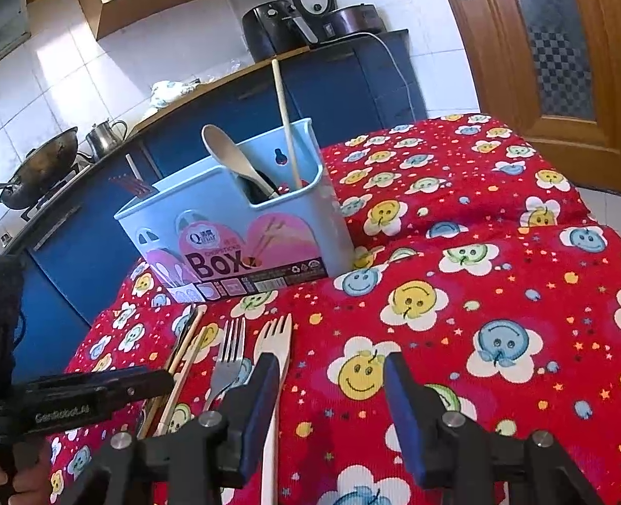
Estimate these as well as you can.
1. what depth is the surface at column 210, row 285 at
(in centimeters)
Looks like 26.1 cm.
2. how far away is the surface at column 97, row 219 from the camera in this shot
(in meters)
I'd estimate 0.610 m.
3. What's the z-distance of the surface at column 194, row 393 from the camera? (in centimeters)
18.7 cm.
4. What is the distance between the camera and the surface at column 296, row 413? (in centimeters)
14.6 cm, roughly.
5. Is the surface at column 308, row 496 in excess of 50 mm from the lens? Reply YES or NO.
YES.
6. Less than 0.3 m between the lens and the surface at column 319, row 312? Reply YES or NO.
YES.
